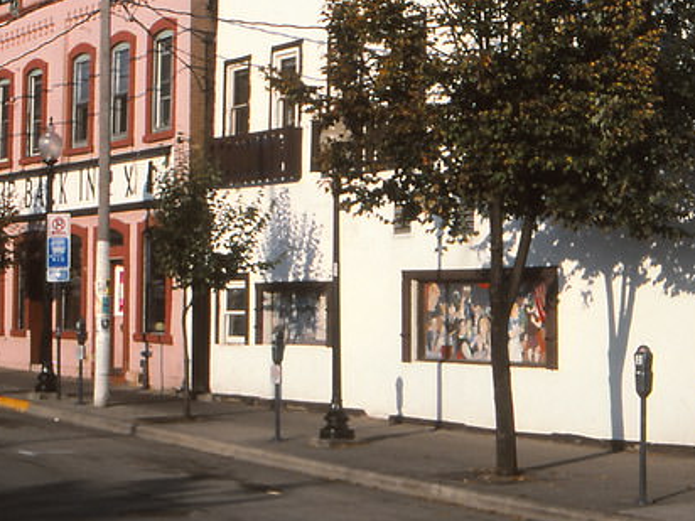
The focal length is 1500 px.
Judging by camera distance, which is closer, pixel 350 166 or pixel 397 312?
pixel 350 166

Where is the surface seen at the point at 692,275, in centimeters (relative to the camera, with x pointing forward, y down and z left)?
(1797, 20, -417)

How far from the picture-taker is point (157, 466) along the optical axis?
61.7ft

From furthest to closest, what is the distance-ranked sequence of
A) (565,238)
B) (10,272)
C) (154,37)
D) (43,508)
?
(10,272), (154,37), (565,238), (43,508)

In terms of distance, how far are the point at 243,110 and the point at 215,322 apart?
3.94 metres

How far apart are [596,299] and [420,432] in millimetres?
3762

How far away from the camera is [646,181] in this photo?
15.7 metres

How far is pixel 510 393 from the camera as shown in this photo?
16.7m

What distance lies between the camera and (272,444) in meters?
20.5

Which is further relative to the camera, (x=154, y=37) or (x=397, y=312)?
(x=154, y=37)

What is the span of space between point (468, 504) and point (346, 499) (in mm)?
1262

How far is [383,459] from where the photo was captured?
18.6 m

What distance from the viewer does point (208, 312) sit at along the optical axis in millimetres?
28457

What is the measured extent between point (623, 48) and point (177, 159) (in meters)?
15.1

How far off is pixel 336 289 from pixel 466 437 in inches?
109

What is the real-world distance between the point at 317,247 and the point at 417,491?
9035 millimetres

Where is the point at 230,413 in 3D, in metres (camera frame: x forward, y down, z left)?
(25.15, 2.49, 1.88)

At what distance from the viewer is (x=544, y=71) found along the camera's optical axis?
15.2 metres

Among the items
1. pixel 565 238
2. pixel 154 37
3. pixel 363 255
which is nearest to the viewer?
pixel 565 238

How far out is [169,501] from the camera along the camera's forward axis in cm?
1539

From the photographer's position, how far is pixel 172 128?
2964cm

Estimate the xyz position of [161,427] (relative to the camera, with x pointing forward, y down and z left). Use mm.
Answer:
(22888, 2446, 2722)
